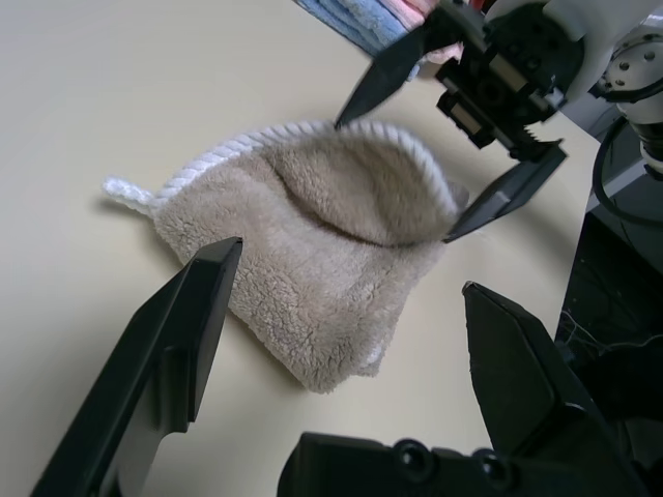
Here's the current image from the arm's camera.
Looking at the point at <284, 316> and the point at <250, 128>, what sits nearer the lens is the point at <284, 316>.
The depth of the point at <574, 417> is 81 millimetres.
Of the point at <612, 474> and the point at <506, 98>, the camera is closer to the point at <612, 474>.
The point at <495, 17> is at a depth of 213 millimetres.
